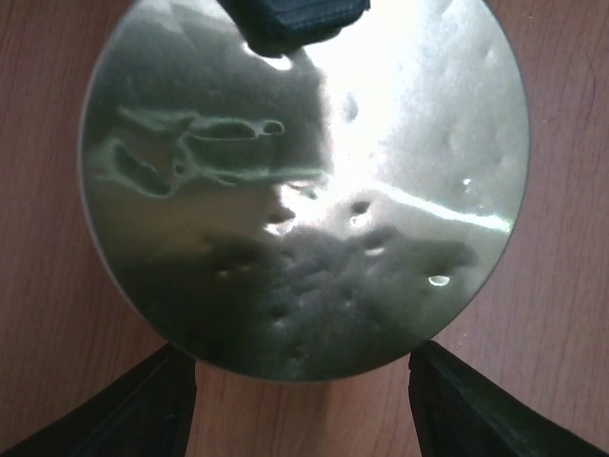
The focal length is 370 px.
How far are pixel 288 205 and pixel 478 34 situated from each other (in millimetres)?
52

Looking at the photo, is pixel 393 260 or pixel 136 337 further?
pixel 136 337

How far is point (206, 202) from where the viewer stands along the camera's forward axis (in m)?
0.07

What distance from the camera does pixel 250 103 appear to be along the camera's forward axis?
0.231 ft

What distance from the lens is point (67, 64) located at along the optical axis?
0.503 feet

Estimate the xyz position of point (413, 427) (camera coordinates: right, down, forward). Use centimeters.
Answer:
(4.3, 7.5, 13.9)

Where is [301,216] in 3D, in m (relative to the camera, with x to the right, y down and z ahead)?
(0.000, -0.003, 0.075)

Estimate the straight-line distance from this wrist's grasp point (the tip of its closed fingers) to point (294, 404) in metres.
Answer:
0.06

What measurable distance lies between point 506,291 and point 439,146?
0.09 m

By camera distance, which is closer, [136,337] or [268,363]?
[268,363]

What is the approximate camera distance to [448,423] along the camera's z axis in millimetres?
76

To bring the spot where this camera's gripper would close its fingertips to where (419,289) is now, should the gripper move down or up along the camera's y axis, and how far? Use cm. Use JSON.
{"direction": "up", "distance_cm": 2.2}

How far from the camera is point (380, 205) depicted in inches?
2.98

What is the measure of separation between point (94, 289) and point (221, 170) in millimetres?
108

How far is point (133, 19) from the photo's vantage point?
67 mm

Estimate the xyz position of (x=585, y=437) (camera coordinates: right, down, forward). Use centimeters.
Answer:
(10.5, 7.6, 13.6)

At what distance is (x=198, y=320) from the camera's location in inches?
2.96

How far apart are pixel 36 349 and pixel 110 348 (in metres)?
0.03

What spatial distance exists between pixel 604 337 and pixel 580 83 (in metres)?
0.10

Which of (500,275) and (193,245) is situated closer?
(193,245)

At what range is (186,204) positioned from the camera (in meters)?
0.07

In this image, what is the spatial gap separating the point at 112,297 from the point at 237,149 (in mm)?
108

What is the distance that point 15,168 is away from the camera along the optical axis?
0.15 m

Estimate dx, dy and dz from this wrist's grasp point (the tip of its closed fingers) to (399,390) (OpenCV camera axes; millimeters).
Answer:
(37, 26, 45)

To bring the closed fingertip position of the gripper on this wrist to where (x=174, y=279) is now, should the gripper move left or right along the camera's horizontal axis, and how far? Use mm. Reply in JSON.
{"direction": "left", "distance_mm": 26}
